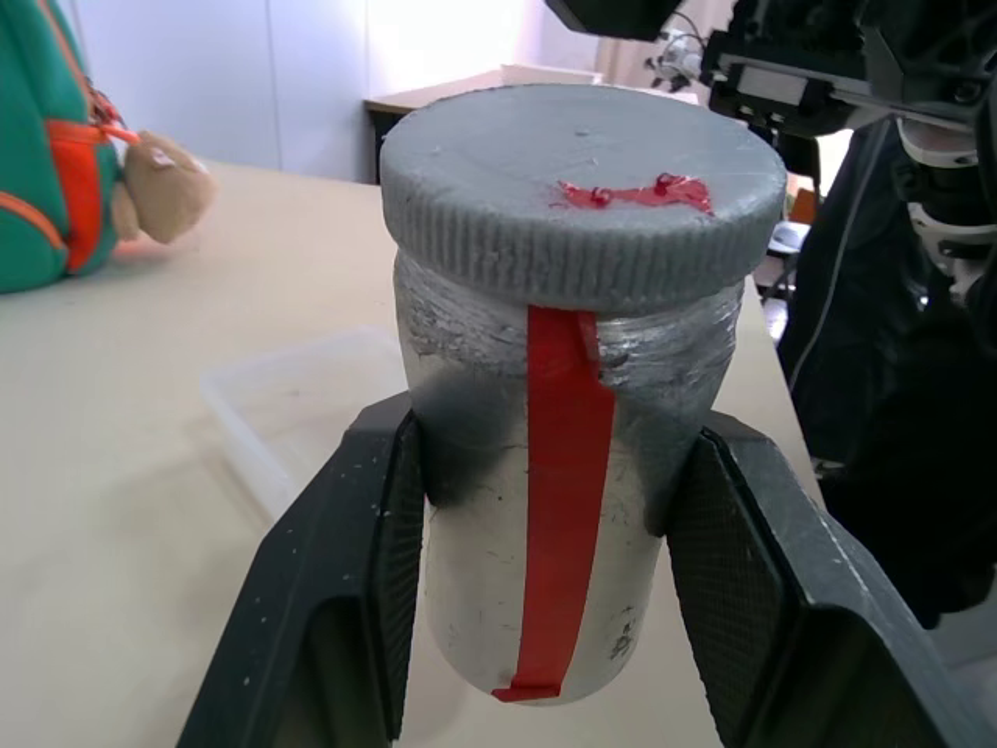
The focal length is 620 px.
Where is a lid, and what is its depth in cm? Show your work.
Pixel: (483, 167)
Endpoints: (384, 198), (782, 198)
Size in pixels = 782 − 384 = 398 px
Actual size ≈ 4.3 cm
Distance from the camera = focal length × actual size / size in pixels = 620 × 4.3 / 398 = 6.7 cm
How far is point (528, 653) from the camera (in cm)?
9.4
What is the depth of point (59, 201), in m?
0.43
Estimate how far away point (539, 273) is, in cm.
6.0
